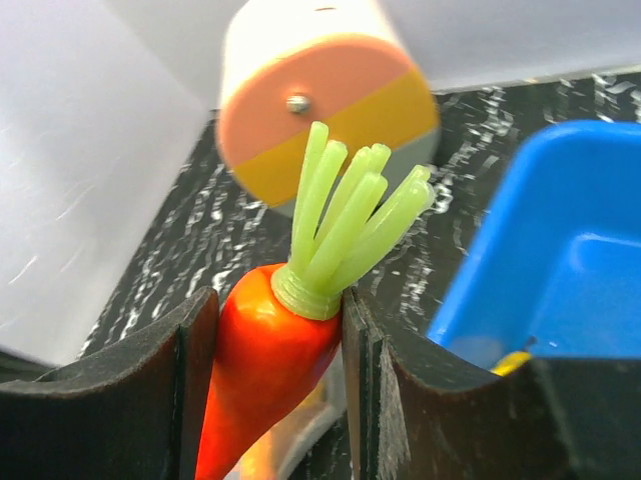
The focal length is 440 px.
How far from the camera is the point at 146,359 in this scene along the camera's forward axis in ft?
0.262

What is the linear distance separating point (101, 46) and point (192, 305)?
2.695 feet

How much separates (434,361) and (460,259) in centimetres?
42.4

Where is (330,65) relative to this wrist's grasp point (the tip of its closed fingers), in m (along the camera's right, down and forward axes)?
(0.022, -0.179, 0.250)

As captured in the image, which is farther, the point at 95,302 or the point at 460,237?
the point at 95,302

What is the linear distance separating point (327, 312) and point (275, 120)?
1.108ft

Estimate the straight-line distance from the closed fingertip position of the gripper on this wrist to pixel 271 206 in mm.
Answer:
390

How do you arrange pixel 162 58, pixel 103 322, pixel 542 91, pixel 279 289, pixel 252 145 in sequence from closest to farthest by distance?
pixel 279 289
pixel 252 145
pixel 542 91
pixel 103 322
pixel 162 58

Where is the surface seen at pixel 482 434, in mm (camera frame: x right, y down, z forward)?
(18, 21, 48)

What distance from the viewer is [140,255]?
2.630 feet

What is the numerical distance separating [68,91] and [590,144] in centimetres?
76.9

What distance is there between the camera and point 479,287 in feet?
1.117

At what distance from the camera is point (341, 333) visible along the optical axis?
0.140 meters

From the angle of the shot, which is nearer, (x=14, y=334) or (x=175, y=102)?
(x=14, y=334)

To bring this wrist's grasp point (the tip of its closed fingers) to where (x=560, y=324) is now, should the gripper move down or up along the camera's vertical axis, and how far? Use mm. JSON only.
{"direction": "down", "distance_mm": 58}

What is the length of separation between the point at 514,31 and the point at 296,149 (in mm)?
311

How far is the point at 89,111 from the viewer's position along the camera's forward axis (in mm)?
757

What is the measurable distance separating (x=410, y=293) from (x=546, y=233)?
0.154m

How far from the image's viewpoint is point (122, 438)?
0.063m

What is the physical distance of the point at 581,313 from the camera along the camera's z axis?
39.6 centimetres

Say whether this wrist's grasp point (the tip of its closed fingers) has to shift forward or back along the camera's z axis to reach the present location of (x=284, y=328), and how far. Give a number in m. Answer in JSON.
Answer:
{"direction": "back", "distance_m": 0.021}

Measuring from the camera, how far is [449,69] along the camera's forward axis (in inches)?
24.11

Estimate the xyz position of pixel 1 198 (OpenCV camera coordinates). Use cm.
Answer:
(-50.5, -6.6, 66.3)

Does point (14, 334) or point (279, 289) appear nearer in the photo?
point (279, 289)

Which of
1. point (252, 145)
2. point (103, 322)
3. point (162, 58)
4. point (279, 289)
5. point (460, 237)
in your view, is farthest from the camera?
point (162, 58)

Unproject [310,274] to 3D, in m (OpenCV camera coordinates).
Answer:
(-0.003, 0.010, 0.127)

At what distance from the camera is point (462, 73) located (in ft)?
1.996
